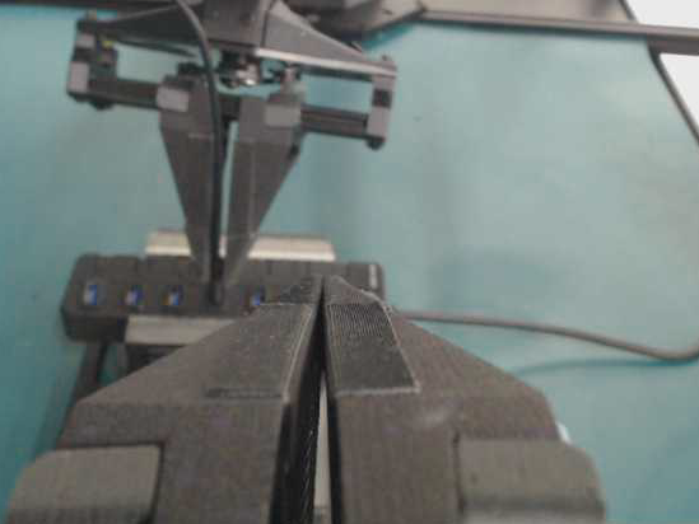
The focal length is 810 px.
Q: Which is the far one, the point at (135, 211) or the point at (217, 303)? Tell me briefly.
A: The more distant is the point at (135, 211).
Q: which is nearer, the point at (362, 425) or the point at (139, 153)
Tell me briefly.
A: That would be the point at (362, 425).
Q: Range to the point at (42, 477)? Tell me briefly.
A: Roughly 74 millimeters.
Q: Which is more close to camera, the point at (443, 429) or the point at (672, 346)? Tell me briefly.
A: It's the point at (443, 429).
Q: Straight-line distance, the point at (42, 477) to the point at (362, 425)? Tell me briefly.
A: Roughly 30 millimeters in a straight line.
